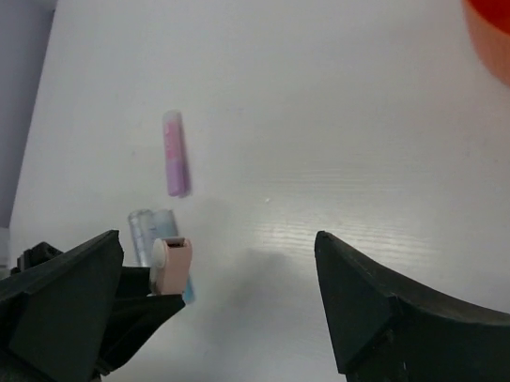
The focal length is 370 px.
The pink stick at pixel [175, 153] - right of the hand or not? Reply YES or NO.
Answer:
NO
I need the approach-axis distance from the fingertips to the pink stick at pixel [175, 153]. (in m) No need to be exact.
Answer:
around 0.25 m
